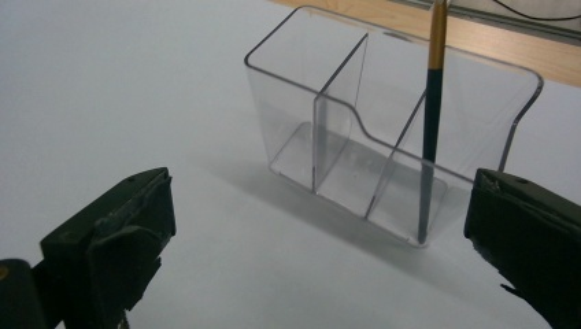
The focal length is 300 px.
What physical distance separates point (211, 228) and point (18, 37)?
36.2 centimetres

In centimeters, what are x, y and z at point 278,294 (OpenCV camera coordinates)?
(-0.7, 8.1, 18.5)

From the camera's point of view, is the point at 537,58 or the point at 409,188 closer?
the point at 409,188

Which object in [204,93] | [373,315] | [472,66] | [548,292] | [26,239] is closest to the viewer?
[548,292]

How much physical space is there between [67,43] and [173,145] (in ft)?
0.73

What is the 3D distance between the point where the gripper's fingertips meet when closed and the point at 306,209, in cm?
10.6

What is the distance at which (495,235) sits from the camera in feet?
0.25

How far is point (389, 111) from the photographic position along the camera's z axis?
8.21 inches

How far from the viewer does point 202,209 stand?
0.719 ft

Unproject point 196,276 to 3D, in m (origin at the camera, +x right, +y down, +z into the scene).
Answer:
(-0.061, 0.073, 0.194)

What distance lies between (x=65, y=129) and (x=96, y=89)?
0.05m

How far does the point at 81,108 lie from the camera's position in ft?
0.93

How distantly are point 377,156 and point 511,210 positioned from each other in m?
0.07

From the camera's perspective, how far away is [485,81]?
0.15m

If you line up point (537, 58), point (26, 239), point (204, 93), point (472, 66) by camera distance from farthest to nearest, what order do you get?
point (537, 58) > point (204, 93) > point (26, 239) > point (472, 66)

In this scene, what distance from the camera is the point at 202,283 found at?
0.19m

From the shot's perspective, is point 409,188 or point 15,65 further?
point 15,65

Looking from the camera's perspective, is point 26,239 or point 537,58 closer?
point 26,239

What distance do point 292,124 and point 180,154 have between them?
0.12 meters

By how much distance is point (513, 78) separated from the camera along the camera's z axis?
13.9 cm

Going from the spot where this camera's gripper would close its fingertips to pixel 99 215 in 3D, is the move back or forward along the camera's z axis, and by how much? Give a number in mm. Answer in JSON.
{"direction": "back", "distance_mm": 49}

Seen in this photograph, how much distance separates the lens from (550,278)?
2.50 inches

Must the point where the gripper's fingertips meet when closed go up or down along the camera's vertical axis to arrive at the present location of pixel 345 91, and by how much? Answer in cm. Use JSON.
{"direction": "up", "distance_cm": 4.9}

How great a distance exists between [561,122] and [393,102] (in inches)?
6.26

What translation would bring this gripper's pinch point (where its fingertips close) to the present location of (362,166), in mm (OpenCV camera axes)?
(29, -5, 45)

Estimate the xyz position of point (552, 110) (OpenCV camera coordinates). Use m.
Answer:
(0.222, -0.045, 0.249)

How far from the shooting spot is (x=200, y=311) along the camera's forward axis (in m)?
0.18
